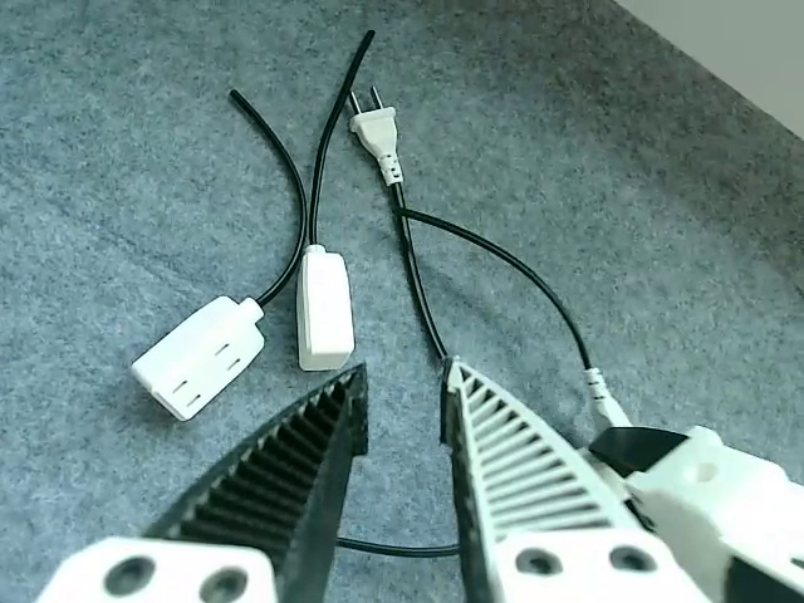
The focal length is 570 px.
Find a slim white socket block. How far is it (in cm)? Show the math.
Location: (323, 308)
Edge pixels: (296, 308), (350, 306)
Apparent span = sqrt((350 - 296)^2 + (308 - 306)^2) = 54 px
True span: about 2.4 cm
Distance from the camera = focal length * true span / apparent span = 570 * 2.4 / 54 = 25.3 cm
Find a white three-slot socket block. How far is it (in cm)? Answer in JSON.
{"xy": [194, 363], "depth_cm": 23.1}
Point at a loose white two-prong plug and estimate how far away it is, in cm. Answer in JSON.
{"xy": [373, 124], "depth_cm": 29.0}
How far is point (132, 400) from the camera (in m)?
0.248
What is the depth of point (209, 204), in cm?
27.2
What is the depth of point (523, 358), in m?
0.301
